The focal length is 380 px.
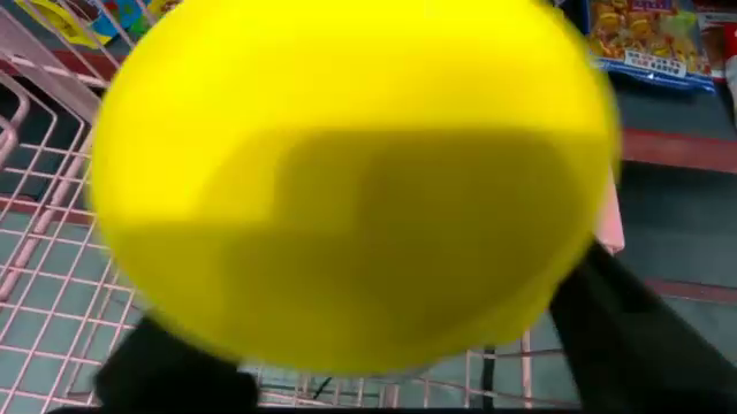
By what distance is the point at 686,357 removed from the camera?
69mm

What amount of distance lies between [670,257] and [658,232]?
0.193ft

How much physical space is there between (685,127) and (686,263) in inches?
21.96

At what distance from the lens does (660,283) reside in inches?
32.84

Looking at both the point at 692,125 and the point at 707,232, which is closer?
the point at 692,125

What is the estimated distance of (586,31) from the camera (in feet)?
1.513

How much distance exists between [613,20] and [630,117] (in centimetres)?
12.7

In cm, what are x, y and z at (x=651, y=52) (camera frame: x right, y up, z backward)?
(34.5, 19.9, -45.5)

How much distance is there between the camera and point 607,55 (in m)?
0.447

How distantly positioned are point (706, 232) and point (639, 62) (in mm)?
681

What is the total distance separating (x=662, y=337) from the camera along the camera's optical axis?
0.239 ft

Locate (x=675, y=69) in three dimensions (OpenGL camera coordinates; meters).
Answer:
(0.369, 0.175, -0.448)

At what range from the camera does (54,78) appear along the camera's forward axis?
281 mm

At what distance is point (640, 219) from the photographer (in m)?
0.878

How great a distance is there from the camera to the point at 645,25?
18.48 inches

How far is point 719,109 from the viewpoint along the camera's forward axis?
47.6 cm

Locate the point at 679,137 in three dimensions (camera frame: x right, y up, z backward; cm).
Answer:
(38.1, 9.5, -45.6)

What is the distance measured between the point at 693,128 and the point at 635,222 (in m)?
0.484

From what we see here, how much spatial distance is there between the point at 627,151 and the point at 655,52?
0.122 meters

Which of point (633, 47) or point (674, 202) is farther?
point (674, 202)
